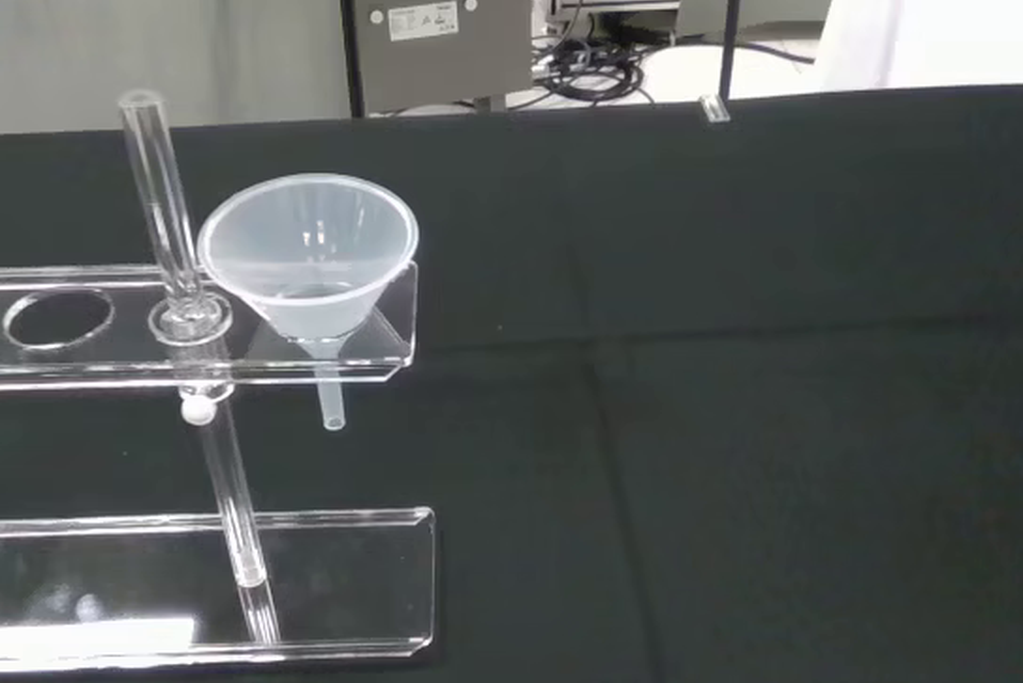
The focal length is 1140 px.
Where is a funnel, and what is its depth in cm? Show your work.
Position in the image: (309, 247)
Endpoints: (270, 325), (413, 215)
Apparent size = sqrt((413 - 270)^2 + (325 - 215)^2) = 180 px
Real size ≈ 7.6 cm
Distance from the camera = focal length * real size / apparent size = 1140 * 7.6 / 180 = 48.1 cm
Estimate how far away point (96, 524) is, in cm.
66.0
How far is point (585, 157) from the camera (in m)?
0.963
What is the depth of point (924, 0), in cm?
130.5
